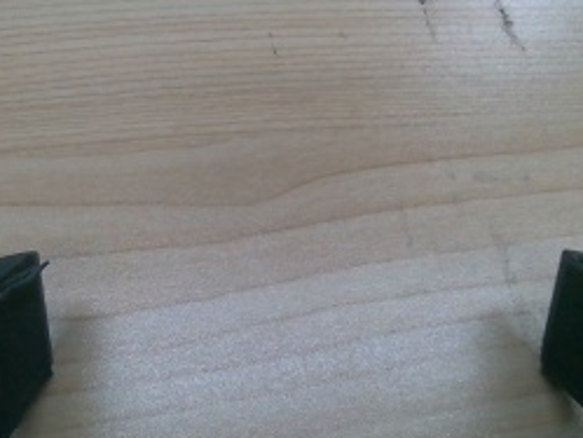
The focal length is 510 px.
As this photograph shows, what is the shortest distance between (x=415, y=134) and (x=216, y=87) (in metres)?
0.052

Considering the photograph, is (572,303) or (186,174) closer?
(572,303)

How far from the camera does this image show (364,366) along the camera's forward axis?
103 millimetres

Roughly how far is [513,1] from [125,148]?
0.118 meters

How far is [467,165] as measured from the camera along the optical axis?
12.8 centimetres

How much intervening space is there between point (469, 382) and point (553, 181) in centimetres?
5.5

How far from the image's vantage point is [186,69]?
13.4cm

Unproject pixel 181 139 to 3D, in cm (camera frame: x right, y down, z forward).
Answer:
(-2.7, -2.0, 12.4)

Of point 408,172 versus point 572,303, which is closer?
point 572,303

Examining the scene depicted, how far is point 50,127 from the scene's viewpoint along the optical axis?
123 millimetres

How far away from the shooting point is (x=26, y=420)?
91 mm

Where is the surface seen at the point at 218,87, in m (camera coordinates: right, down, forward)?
(-0.019, -0.034, 0.132)

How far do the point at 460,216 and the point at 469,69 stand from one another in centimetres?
4.5

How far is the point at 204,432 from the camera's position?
94mm

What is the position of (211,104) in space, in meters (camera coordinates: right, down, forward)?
(-0.021, -0.029, 0.130)

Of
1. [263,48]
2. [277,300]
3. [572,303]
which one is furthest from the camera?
[263,48]

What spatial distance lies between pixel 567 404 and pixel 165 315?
0.082 metres

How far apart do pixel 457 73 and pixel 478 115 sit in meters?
0.014

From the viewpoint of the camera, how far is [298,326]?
10.6 centimetres

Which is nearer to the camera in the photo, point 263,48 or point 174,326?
point 174,326

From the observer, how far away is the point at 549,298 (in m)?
0.114

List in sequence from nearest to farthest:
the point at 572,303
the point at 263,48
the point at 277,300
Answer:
the point at 572,303 → the point at 277,300 → the point at 263,48

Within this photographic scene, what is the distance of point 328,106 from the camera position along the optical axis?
0.434 ft
